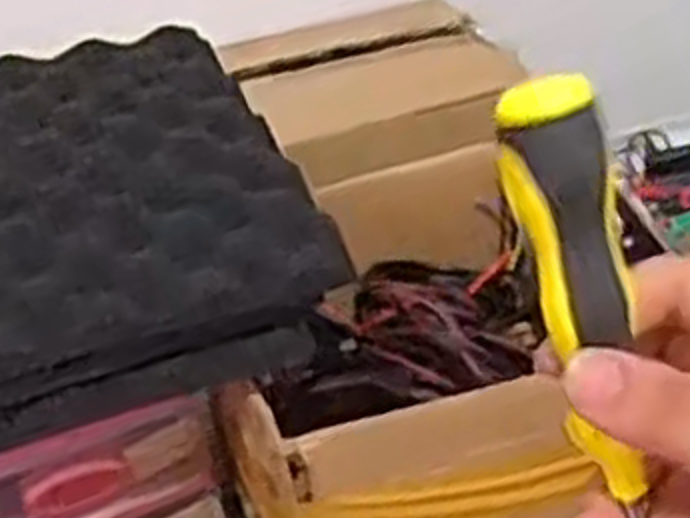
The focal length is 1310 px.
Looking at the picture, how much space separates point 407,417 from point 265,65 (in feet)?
1.95

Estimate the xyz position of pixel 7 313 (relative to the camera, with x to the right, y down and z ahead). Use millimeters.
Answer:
(-142, 23, 591)

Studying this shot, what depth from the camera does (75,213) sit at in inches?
24.48

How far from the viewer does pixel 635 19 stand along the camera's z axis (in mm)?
1832

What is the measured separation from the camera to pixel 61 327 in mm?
591

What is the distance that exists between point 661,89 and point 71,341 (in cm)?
141.3

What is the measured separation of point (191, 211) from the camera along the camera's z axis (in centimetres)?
62.4

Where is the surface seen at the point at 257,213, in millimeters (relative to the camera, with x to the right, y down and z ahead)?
(-39, -21, 626)

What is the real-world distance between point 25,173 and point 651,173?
1.264 ft

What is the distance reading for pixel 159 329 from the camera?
1.929ft

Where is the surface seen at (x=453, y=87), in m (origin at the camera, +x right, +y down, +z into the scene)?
(0.091, -0.144, 1.104)

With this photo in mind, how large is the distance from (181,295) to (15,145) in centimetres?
13.5

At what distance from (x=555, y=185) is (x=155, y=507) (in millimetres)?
419

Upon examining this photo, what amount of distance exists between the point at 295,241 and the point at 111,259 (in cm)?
8.1

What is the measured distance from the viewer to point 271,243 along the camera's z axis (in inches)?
24.10

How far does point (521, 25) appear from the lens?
188.9 cm

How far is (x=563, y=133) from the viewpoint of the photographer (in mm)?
335

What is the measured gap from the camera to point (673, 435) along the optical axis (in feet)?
1.08
